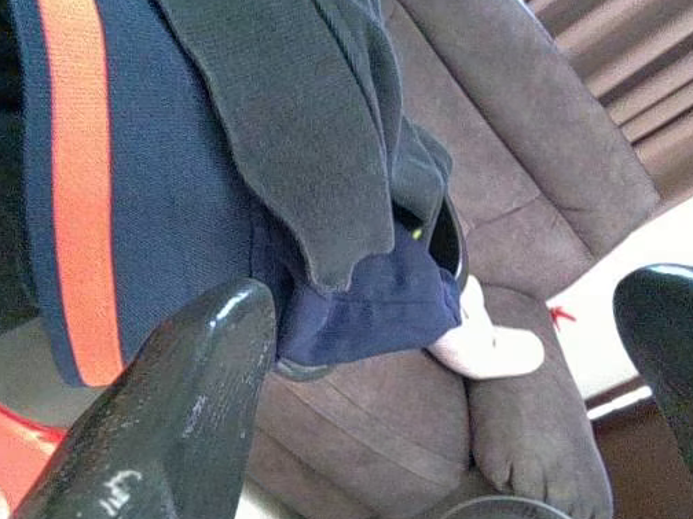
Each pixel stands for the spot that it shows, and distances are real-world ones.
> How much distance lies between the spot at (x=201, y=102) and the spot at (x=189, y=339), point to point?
about 8.8 cm
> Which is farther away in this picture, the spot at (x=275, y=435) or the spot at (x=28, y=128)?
the spot at (x=275, y=435)
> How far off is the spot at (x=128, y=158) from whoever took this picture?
about 13.1 cm
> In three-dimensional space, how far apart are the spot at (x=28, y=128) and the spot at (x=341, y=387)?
about 71.5 cm
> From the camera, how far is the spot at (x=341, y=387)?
about 79.6 cm
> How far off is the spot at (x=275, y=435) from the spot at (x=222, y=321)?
about 82.3 cm
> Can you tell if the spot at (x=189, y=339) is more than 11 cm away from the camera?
no
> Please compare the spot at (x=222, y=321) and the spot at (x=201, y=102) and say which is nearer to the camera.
the spot at (x=222, y=321)
